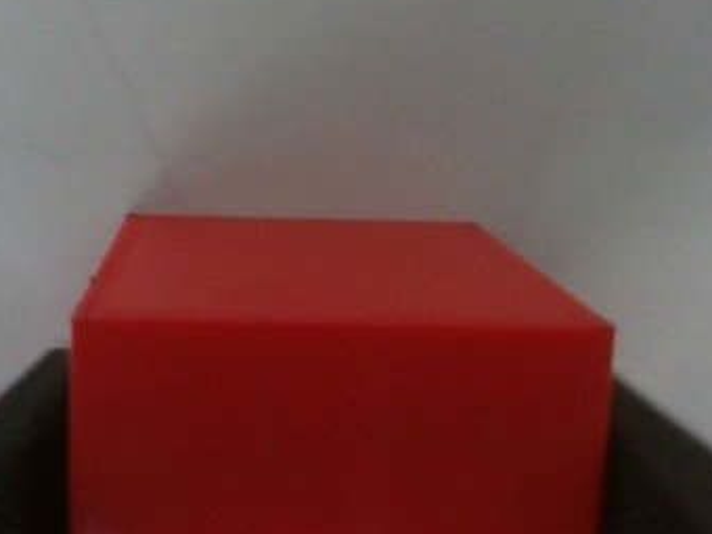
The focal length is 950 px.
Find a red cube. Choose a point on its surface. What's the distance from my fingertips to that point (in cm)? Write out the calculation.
Where the fingertips would meet: at (308, 431), depth ≈ 11.9 cm
Red cube: at (342, 380), depth ≈ 8.8 cm
Forward = object depth - fingertip depth = 8.8 - 11.9 = -3.1 cm
Right of the fingertips ≈ 0.1 cm
Down from the fingertips ≈ -1.3 cm
Total distance = √(forward² + right² + down²) = √((-3.1)² + 0.1² + (-1.3)²) = 3.4 cm
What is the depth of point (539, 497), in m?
0.092
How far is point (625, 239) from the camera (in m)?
0.138
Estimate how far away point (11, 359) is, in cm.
13.7
